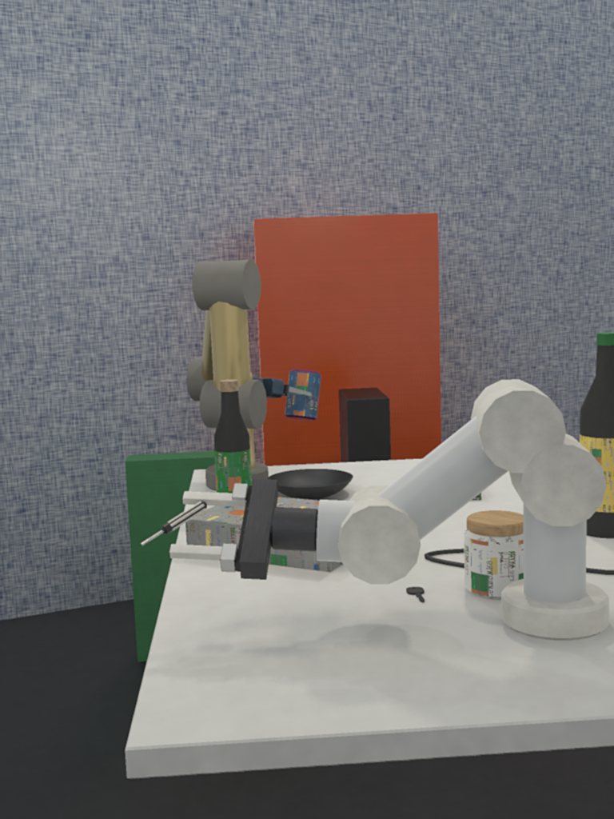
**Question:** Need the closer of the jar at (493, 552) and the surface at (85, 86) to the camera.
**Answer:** the jar at (493, 552)

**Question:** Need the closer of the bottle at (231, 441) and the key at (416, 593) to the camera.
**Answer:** the key

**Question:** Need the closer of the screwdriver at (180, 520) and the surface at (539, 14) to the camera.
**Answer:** the screwdriver at (180, 520)

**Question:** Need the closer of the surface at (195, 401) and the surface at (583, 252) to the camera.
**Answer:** the surface at (195, 401)

